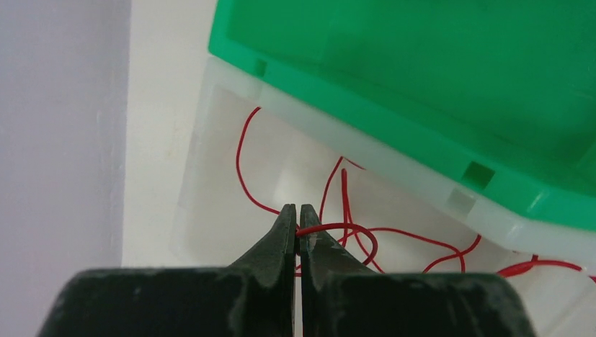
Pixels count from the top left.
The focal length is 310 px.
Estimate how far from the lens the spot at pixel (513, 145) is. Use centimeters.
14.1 cm
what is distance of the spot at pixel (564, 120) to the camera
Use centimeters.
13.2 cm
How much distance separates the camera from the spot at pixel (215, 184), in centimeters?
17.6 cm
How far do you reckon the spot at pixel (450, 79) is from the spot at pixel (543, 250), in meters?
0.098 m
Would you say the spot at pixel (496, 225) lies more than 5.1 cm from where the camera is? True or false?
True
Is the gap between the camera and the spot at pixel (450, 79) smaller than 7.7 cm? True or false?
False
